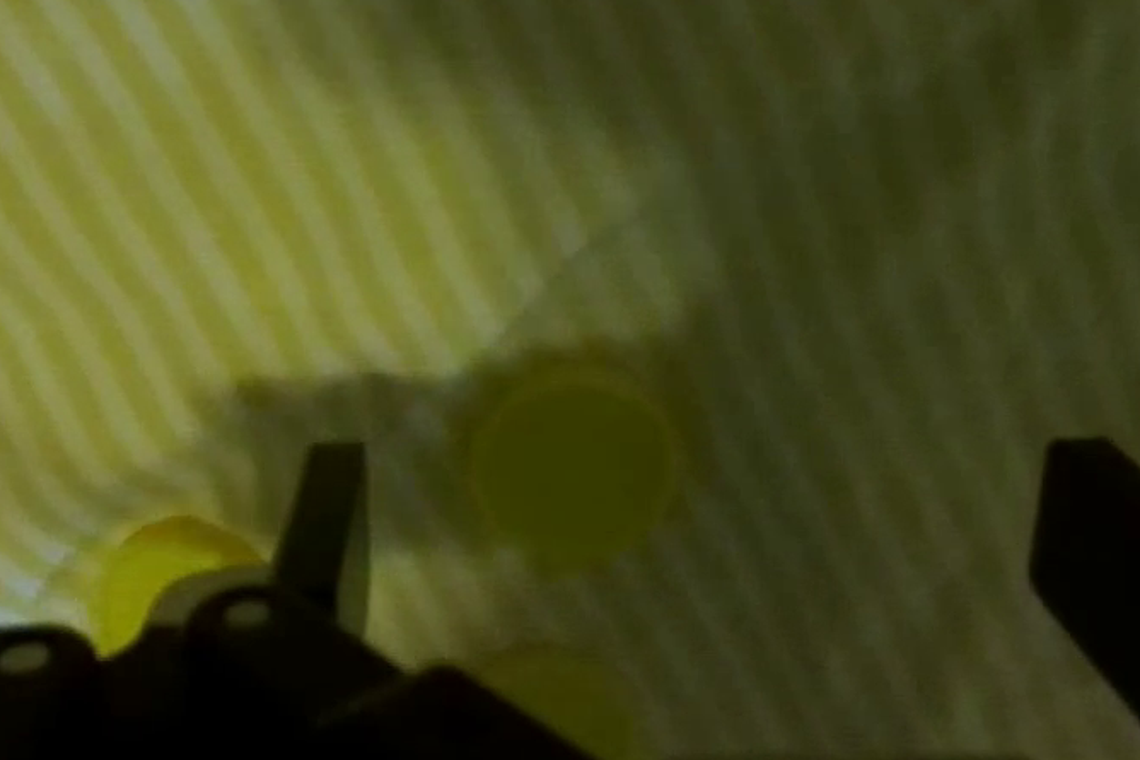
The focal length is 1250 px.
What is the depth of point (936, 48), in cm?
16.4
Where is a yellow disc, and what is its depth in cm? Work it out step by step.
Location: (575, 456)
Opposite edges: (490, 526), (654, 407)
Span in pixels = sqrt((654 - 490)**2 + (526 - 407)**2) = 203 px
True span ~ 3.1 cm
Distance = focal length * true span / span in pixels = 1250 * 3.1 / 203 = 19.1 cm
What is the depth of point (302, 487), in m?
0.139
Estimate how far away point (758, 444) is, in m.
0.187
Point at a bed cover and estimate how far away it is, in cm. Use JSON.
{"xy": [58, 185], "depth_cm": 17.8}
